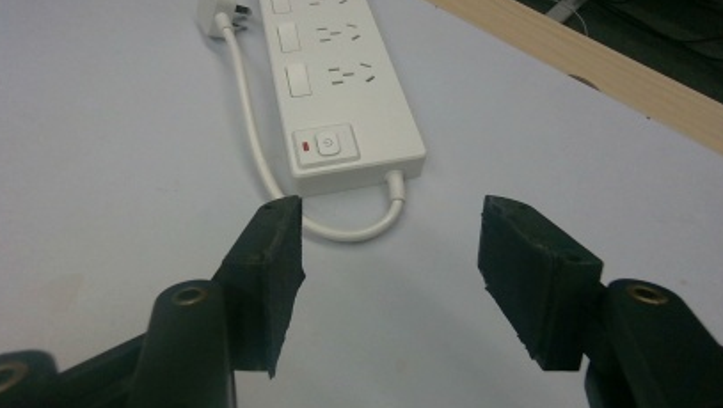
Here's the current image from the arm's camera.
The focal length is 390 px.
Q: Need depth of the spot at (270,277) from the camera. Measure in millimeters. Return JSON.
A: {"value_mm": 72}
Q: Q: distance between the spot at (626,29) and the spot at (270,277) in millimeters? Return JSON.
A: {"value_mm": 1779}
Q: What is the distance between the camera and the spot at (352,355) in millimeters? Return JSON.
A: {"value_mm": 205}
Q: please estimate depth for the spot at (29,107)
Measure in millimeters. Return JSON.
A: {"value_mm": 266}
